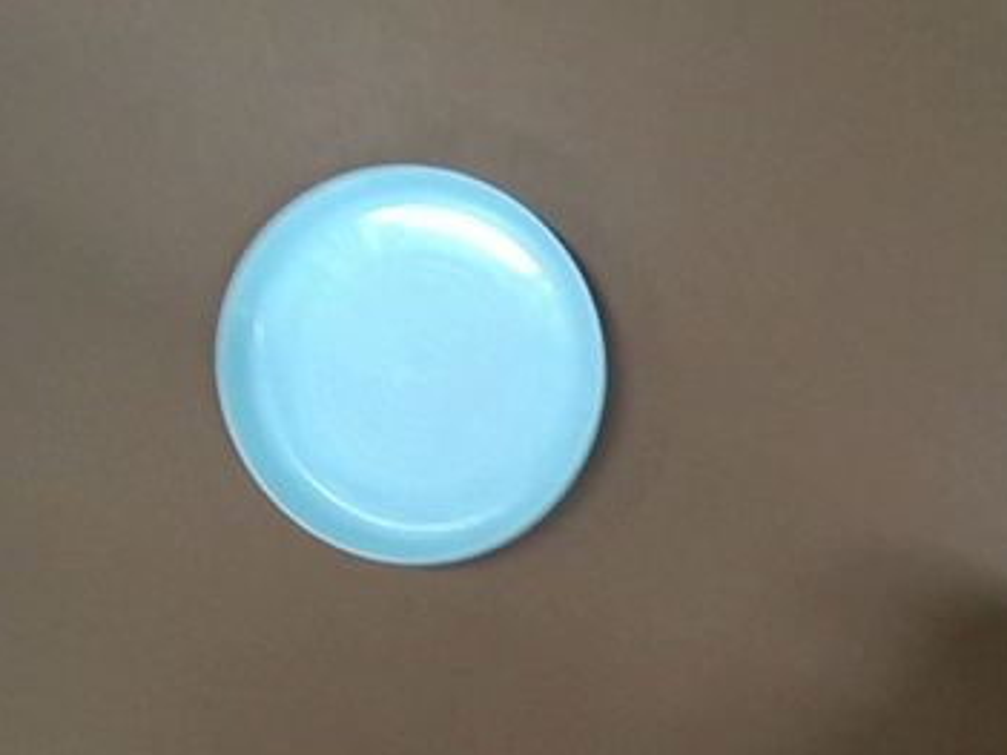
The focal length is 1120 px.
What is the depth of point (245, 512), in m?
0.555
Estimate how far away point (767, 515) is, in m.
0.538
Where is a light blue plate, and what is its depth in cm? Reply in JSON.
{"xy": [408, 357], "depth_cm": 53.3}
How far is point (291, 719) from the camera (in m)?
0.568
